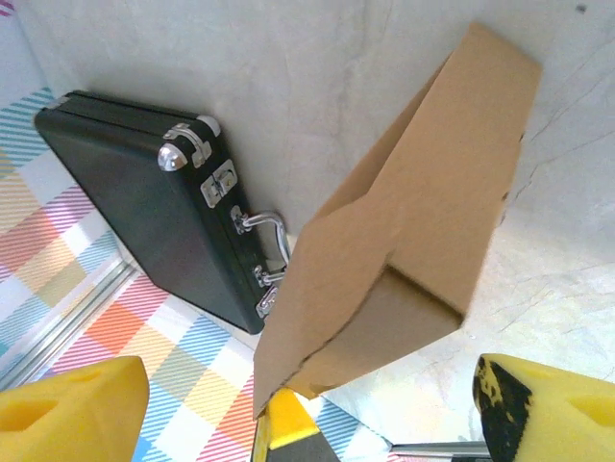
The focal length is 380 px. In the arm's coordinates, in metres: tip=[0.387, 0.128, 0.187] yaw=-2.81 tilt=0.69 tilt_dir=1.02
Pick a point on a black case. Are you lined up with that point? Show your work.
Black case: at (111, 141)
Spot straight below the gripper: (492, 72)
Error right in the image ≈ -0.261 m
Error up in the image ≈ -0.096 m
Image right, in the arm's axes = (cos(yaw), sin(yaw)) = (cos(-2.81), sin(-2.81)) = (-0.946, -0.326)
Image up, in the arm's axes = (-sin(yaw), cos(yaw)) = (0.326, -0.946)
Move = error right · image right + error up · image up = -0.261 · (-0.946, -0.326) + (-0.096) · (0.326, -0.946) = (0.216, 0.176) m
Target = tip + move = (0.387, 0.128) + (0.216, 0.176) = (0.603, 0.304) m
Length of the move = √(0.216² + 0.176²) = 0.279 m
Lined up (within 0.02 m)? 0.279 ≥ 0.02, so no
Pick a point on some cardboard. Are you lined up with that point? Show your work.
Cardboard: at (379, 284)
Spot straight below the gripper: (492, 72)
Error right in the image ≈ 0.006 m, ignoring height (the point only appears left of the landing spot because of the viewpoint)
Error up in the image ≈ 0.011 m, ignoring height (the point only appears below the landing spot because of the viewpoint)
Image right, in the arm's axes = (cos(yaw), sin(yaw)) = (cos(-2.81), sin(-2.81)) = (-0.946, -0.326)
Image up, in the arm's axes = (-sin(yaw), cos(yaw)) = (0.326, -0.946)
Move = error right · image right + error up · image up = 0.006 · (-0.946, -0.326) + 0.011 · (0.326, -0.946) = (-0.002, -0.012) m
Target = tip + move = (0.387, 0.128) + (-0.002, -0.012) = (0.385, 0.116) m
Length of the move = √((-0.002)² + (-0.012)²) = 0.012 m
Lined up (within 0.02 m)? 0.012 < 0.02, so yes
